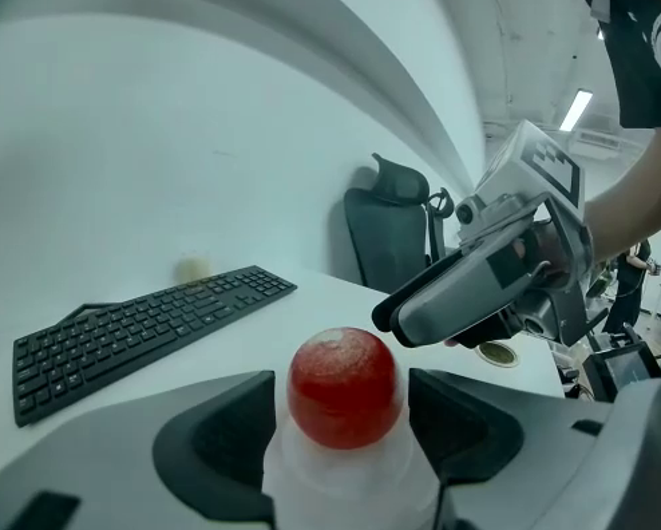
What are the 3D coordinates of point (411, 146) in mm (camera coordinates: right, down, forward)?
(449, -681, 1012)

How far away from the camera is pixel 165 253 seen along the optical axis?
347 millimetres

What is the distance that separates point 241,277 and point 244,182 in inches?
8.84

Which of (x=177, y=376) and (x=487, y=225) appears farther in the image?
(x=177, y=376)

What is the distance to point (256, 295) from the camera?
0.338 meters

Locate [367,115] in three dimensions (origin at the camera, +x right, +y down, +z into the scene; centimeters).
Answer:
(13.6, -59.2, 69.4)

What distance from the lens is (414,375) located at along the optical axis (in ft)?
0.260

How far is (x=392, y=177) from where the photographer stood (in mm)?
716

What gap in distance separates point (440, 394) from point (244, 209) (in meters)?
0.498

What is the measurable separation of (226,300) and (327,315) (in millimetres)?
166

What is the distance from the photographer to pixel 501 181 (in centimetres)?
11.5

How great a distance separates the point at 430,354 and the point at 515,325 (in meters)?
0.122

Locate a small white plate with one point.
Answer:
(347, 503)

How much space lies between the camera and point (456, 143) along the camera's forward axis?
1.180 meters

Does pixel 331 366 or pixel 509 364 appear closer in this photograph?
pixel 331 366

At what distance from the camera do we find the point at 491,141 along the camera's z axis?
3164 mm

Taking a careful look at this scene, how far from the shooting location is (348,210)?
639 millimetres

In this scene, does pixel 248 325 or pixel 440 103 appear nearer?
pixel 248 325
